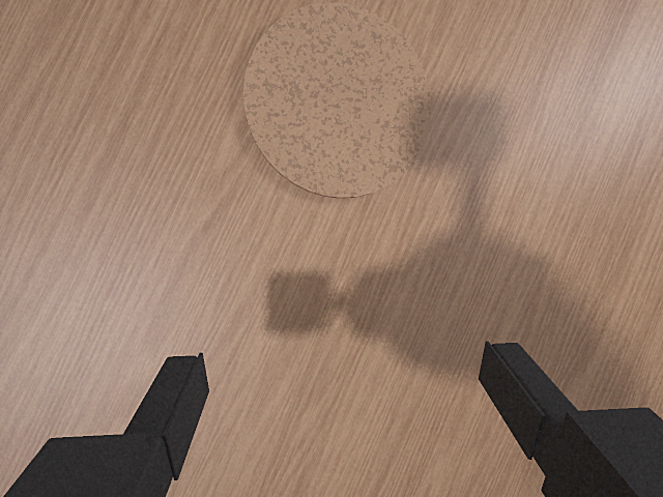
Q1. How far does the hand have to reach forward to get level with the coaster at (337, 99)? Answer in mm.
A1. 99 millimetres

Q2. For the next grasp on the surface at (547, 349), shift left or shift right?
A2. Right

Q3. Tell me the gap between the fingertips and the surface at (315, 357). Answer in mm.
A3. 71 millimetres

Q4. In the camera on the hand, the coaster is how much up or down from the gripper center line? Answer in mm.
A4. Up 83 millimetres

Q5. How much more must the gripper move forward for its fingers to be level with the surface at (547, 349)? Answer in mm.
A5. 71 millimetres

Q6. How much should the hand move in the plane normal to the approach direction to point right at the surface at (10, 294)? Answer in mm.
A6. Left 146 millimetres and up 2 millimetres

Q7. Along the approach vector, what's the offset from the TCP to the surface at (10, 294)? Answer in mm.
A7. 52 millimetres

